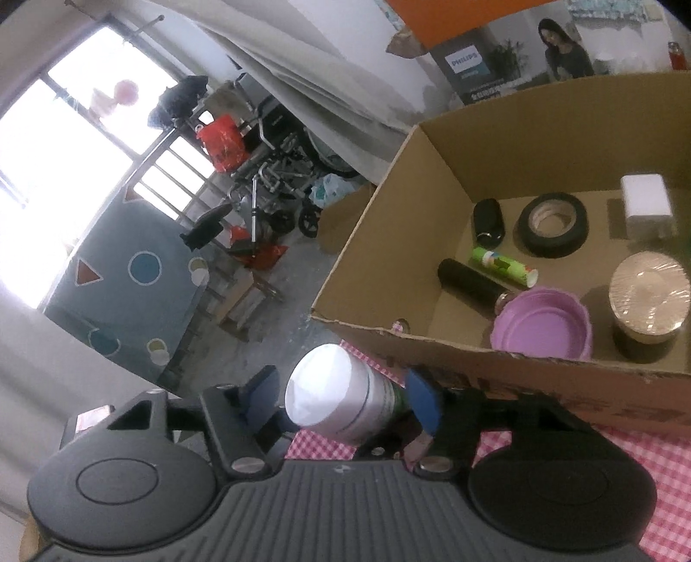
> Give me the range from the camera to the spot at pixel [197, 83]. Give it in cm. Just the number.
142
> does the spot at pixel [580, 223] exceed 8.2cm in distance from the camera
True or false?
True.
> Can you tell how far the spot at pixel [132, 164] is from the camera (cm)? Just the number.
171
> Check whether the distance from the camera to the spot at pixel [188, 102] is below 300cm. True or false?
True.
